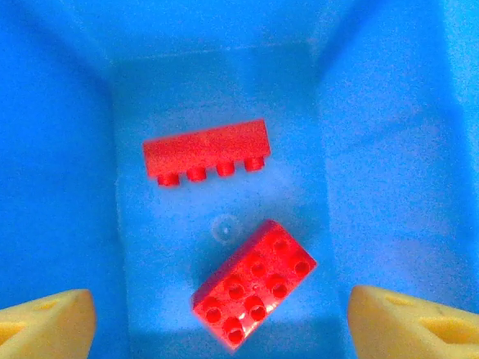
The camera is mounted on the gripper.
> Before grasping, the arm should get the blue bin at (360, 76) into the image centre. Should the camera yaw left or right?
a. left
b. right
b. right
> To slip past the blue bin at (360, 76) without contact, should the gripper travel along the left or right part of the frame?
a. right
b. left
b. left
